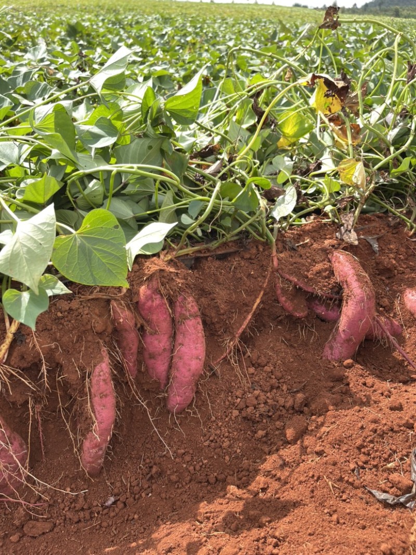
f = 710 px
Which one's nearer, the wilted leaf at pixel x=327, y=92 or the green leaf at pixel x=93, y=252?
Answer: The green leaf
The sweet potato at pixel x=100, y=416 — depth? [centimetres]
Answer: Approx. 105.0 cm
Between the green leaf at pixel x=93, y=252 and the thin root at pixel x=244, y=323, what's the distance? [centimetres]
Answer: Approx. 33.8 cm
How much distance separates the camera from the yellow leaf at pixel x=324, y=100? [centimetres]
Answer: Approx. 120.3 cm
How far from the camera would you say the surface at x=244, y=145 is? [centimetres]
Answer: Approx. 127.6 cm
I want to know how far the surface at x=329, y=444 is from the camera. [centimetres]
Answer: Approx. 105.8 cm
